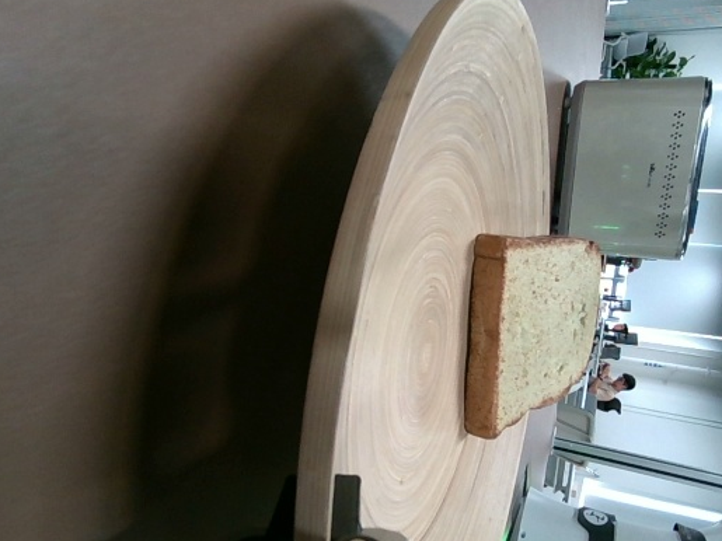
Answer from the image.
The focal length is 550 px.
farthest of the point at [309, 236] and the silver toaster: The silver toaster
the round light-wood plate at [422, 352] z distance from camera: 24.9cm
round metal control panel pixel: Not in the image
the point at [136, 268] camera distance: 11.5cm
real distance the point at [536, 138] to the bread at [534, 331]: 11.1cm
